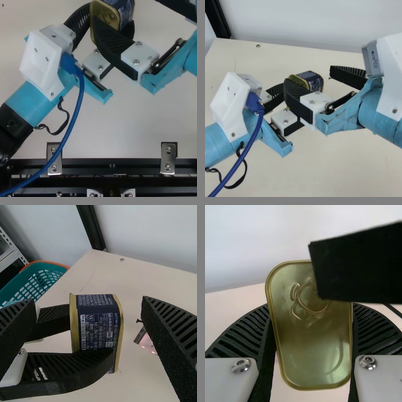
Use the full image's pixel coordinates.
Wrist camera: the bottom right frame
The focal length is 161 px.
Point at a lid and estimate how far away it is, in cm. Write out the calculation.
Location: (314, 348)
Edge pixels: (301, 260), (325, 388)
Size in pixels = √((325 − 301)² + (388 − 260)²) = 130 px
Actual size ≈ 8.6 cm
Depth = focal length × actual size / size in pixels = 161 × 8.6 / 130 = 10.7 cm
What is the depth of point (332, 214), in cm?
51.0
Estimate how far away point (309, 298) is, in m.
0.10
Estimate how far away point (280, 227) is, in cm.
43.8
